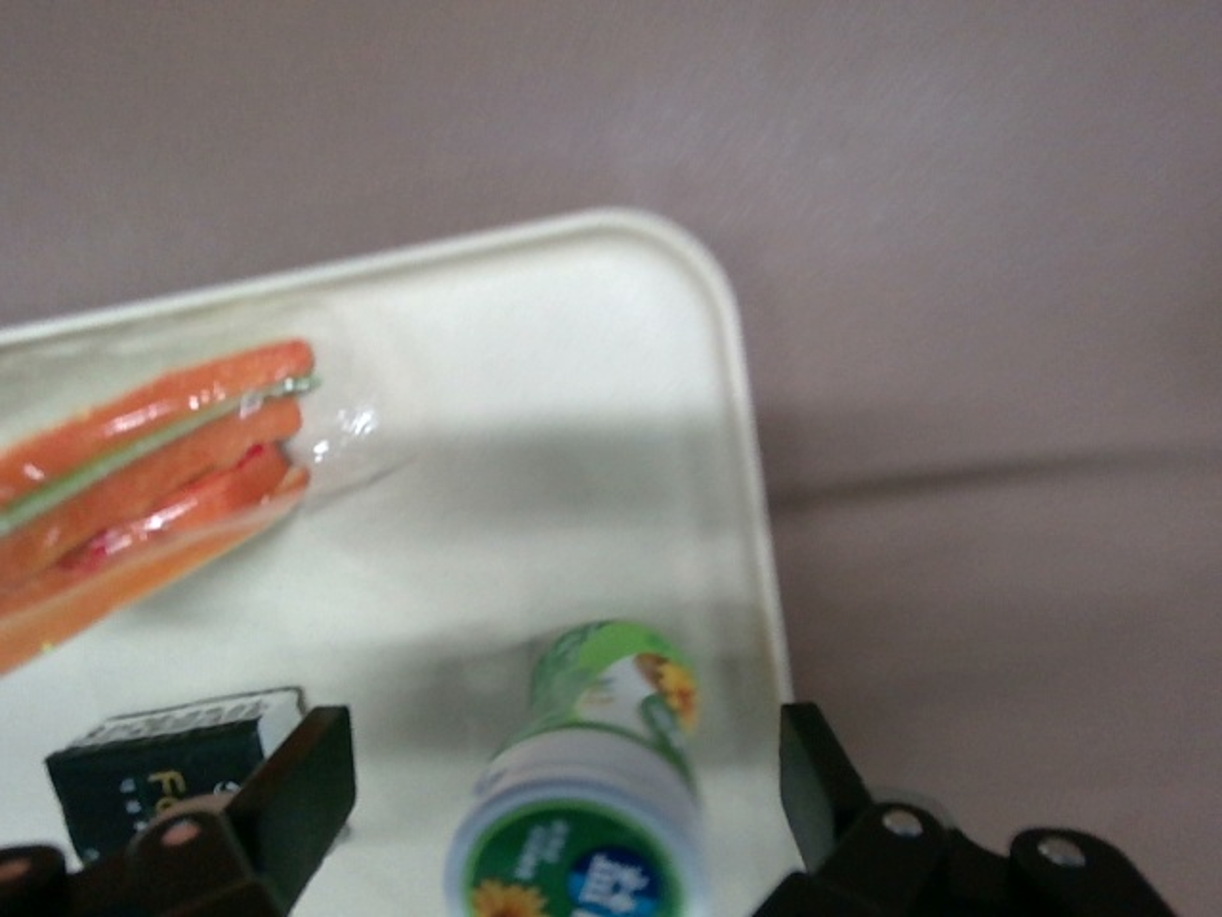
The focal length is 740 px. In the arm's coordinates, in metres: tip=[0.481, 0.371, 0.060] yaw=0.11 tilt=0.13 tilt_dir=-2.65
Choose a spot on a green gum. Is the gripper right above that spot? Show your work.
Green gum: at (596, 805)
Going straight down, the gripper lands at: (615, 597)
Gap right in the image ~ 0.007 m, ignoring height (the point only appears left of the landing spot because of the viewpoint)
Gap up in the image ~ -0.012 m
Image right, in the arm's axes = (cos(yaw), sin(yaw)) = (cos(0.11), sin(0.11)) = (0.994, 0.110)
Image up, in the arm's axes = (-sin(yaw), cos(yaw)) = (-0.110, 0.994)
Move = gap right * image right + gap up * image up = 0.007 * (0.994, 0.110) + (-0.012) * (-0.110, 0.994) = (0.008, -0.011) m
Goal = tip + move = (0.481, 0.371) + (0.008, -0.011) = (0.489, 0.360) m
Length of the move = sqrt(0.008**2 + (-0.011)**2) = 0.014 m
Lined up (within 0.02 m)? 0.014 < 0.02, so yes
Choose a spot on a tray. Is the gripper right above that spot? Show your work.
Tray: at (736, 383)
Going straight down, the gripper lands at: (615, 597)
Gap right in the image ~ 0.034 m
Gap up in the image ~ 0.064 m
Image right, in the arm's axes = (cos(yaw), sin(yaw)) = (cos(0.11), sin(0.11)) = (0.994, 0.110)
Image up, in the arm's axes = (-sin(yaw), cos(yaw)) = (-0.110, 0.994)
Move = gap right * image right + gap up * image up = 0.034 * (0.994, 0.110) + 0.064 * (-0.110, 0.994) = (0.027, 0.067) m
Goal = tip + move = (0.481, 0.371) + (0.027, 0.067) = (0.508, 0.438) m
Length of the move = sqrt(0.027**2 + 0.067**2) = 0.072 m
Lined up (within 0.02 m)? 0.072 >= 0.02, so no
